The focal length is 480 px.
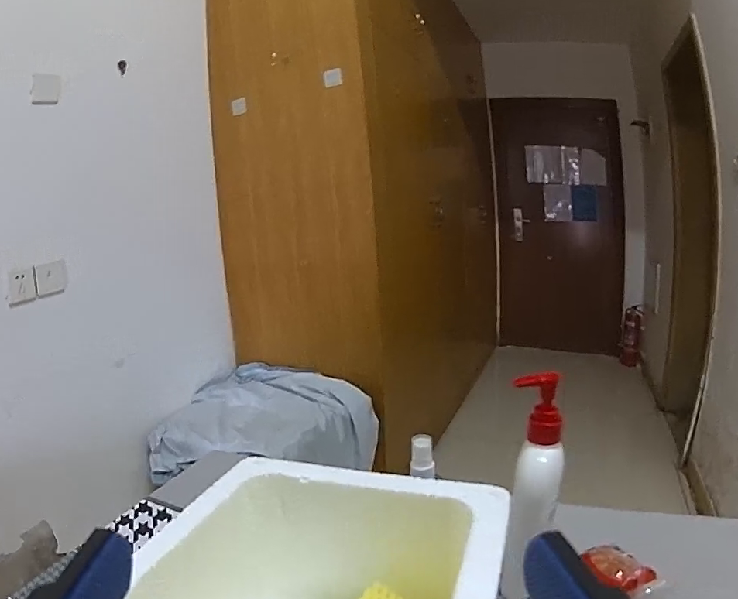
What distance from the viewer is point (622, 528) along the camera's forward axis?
0.414 m

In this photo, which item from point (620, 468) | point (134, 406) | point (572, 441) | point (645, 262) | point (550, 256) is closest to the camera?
point (134, 406)

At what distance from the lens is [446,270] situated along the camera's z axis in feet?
7.259

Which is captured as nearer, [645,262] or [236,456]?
[236,456]

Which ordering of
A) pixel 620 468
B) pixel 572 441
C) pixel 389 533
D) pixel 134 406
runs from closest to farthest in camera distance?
1. pixel 389 533
2. pixel 134 406
3. pixel 620 468
4. pixel 572 441

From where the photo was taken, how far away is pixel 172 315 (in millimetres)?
1425

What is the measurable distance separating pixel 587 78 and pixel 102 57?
11.091 ft

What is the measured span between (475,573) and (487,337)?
10.875ft

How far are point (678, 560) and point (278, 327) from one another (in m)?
1.434

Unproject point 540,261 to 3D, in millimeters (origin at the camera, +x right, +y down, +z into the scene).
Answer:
(1344, -342, 3591)

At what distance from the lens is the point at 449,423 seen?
240.5 centimetres

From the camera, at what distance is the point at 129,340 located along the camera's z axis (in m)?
1.257

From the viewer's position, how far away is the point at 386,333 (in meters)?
1.521

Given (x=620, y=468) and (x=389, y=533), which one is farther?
(x=620, y=468)

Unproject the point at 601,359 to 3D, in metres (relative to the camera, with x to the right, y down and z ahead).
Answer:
(1.821, 0.390, 3.387)

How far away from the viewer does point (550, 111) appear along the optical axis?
11.015 ft

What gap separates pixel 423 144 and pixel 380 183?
1.848 feet

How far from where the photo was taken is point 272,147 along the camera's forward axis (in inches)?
59.15

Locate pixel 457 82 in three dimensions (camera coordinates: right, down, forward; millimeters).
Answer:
(529, -1298, 2569)

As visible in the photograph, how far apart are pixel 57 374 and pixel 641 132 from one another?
148.14 inches

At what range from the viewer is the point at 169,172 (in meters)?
1.405

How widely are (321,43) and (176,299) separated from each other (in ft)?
3.125

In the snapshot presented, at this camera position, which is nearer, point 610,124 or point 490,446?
point 490,446
